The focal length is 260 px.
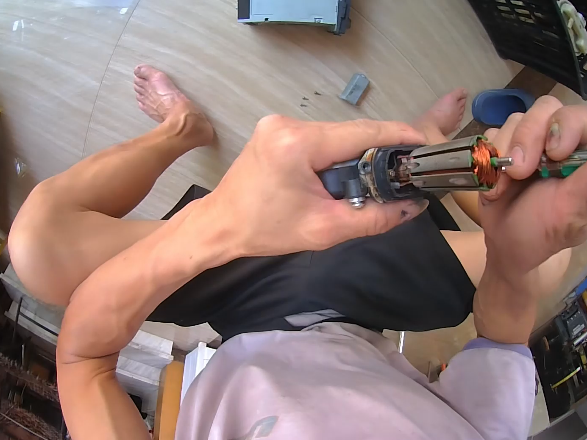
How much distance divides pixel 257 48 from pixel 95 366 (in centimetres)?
56.0

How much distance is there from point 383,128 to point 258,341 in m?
0.29

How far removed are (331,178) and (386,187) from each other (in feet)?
0.11

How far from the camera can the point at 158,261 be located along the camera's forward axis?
162mm

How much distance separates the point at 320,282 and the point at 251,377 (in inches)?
7.34

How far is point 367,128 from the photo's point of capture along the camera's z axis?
129mm

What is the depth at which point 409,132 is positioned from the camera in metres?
0.14

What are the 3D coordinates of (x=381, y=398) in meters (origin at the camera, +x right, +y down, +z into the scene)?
(0.086, 0.168, 0.194)

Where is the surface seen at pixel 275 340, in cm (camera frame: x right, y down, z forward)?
(-2.3, 15.7, 31.4)

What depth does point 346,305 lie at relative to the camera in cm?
36.3

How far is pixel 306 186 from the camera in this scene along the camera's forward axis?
133mm

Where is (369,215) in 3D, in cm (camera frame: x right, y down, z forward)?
(4.3, -0.3, 14.3)

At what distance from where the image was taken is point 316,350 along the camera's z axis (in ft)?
1.04

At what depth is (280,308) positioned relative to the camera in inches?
14.22

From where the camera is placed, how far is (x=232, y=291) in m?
0.35

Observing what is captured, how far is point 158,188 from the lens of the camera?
0.38 metres

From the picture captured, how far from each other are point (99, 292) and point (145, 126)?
47.6cm
